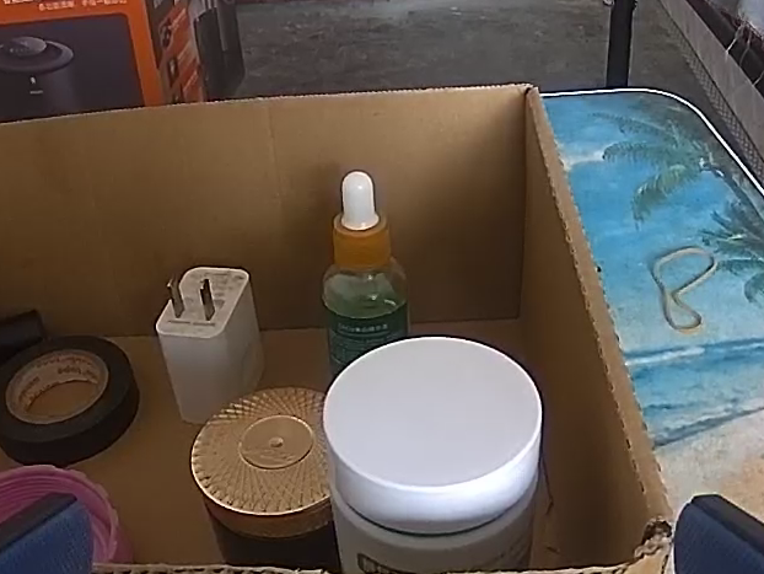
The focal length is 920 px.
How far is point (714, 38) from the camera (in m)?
0.972
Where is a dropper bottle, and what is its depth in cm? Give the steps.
Location: (365, 283)
Endpoints: (324, 275), (399, 268)
Apparent span = sqrt((399 - 324)^2 + (275 - 268)^2) = 75 px
True span ≈ 2.7 cm
Depth = focal length * true span / apparent span = 920 * 2.7 / 75 = 33.1 cm
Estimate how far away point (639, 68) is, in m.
1.667
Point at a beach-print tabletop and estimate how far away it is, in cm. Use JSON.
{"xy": [737, 326], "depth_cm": 38.9}
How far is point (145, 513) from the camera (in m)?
0.327
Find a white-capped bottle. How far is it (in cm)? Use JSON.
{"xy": [432, 455], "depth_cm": 20.0}
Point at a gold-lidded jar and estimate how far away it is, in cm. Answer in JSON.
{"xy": [267, 470], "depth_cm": 28.1}
